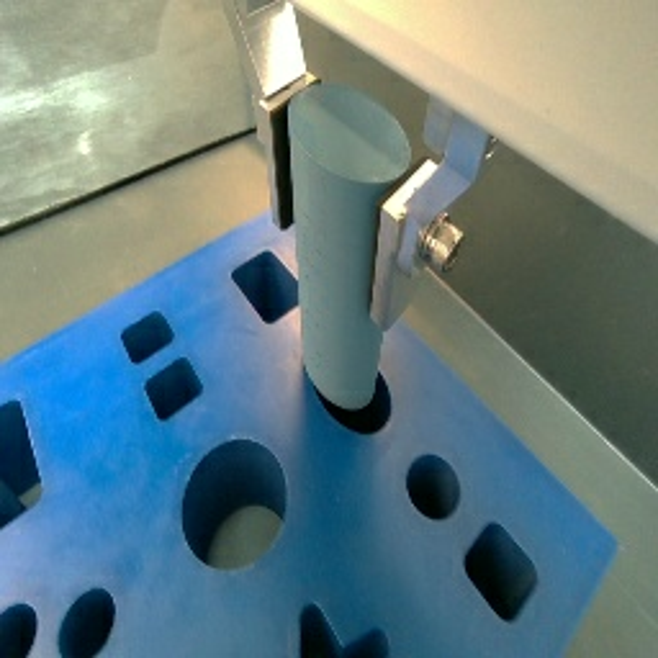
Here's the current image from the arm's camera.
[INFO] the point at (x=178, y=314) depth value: 21.8 centimetres
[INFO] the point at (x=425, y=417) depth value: 18.3 centimetres
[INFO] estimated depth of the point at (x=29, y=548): 15.4 centimetres
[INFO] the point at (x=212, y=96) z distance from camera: 40.9 centimetres
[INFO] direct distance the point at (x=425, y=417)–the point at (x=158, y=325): 14.9 centimetres
